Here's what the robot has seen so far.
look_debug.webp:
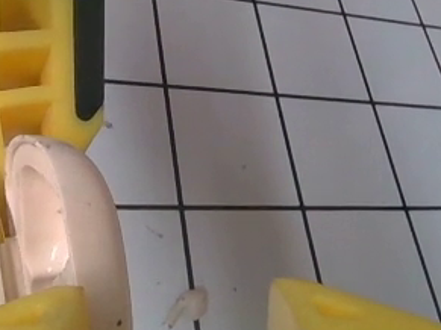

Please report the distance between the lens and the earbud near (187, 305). Looks like 40.0 cm.
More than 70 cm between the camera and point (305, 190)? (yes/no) no
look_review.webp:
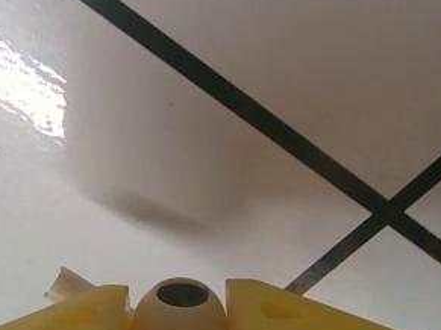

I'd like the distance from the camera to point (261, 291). Its depth is about 8.7 cm.
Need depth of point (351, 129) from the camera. Somewhere near 10.5 cm.
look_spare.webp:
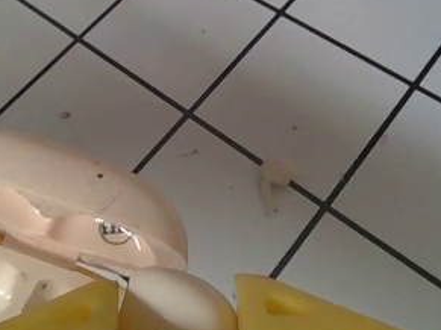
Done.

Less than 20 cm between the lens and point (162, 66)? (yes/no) no
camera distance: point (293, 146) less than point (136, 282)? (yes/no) no
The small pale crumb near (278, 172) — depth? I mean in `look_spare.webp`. The small pale crumb near (278, 172) sits about 35.6 cm away.
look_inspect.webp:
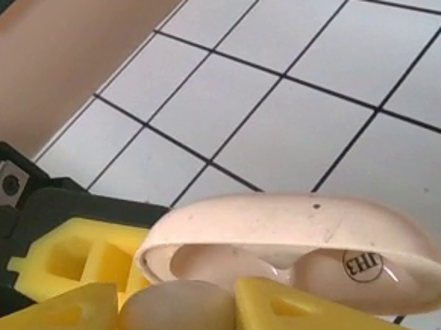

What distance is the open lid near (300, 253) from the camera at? 10.0 cm, roughly.
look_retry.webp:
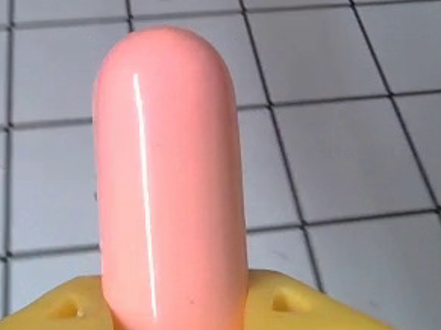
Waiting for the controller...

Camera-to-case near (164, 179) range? Looks like 8.0 cm.
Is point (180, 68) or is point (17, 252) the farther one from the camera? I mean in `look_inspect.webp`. Point (180, 68) lies farther out.
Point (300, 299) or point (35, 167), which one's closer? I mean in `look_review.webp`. Point (300, 299), I think.
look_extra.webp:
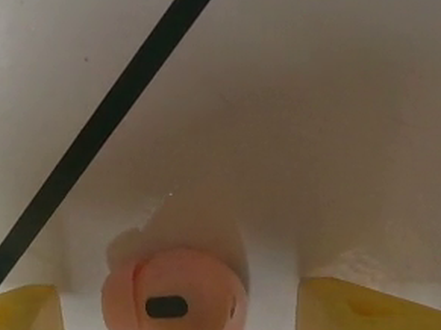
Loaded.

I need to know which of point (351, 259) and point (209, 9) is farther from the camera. I think point (351, 259).
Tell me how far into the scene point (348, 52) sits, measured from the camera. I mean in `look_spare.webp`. Maybe 39.3 cm.
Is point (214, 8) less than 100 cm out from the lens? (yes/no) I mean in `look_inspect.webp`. yes
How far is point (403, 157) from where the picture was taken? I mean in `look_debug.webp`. It's 54.1 cm away.
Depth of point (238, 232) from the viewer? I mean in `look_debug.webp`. Roughly 44.1 cm.
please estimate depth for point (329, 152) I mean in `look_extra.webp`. The depth is 9.1 cm.
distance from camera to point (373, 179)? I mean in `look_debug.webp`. 51.6 cm or so.
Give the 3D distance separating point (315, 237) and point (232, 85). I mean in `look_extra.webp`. roughly 3.0 cm
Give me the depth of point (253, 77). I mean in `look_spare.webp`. It's about 38.7 cm away.
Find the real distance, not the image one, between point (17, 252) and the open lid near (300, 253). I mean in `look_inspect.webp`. Roughly 7.0 cm.
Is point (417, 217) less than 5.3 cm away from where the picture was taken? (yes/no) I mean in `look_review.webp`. no
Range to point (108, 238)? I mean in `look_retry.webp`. The depth is 8.4 cm.
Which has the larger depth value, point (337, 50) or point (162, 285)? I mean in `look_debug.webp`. I think point (337, 50).
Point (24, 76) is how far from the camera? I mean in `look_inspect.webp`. It's 66.9 cm away.
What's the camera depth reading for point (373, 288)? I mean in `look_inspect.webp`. Around 10.5 cm.
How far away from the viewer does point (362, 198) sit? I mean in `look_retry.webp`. Close to 44.3 cm.
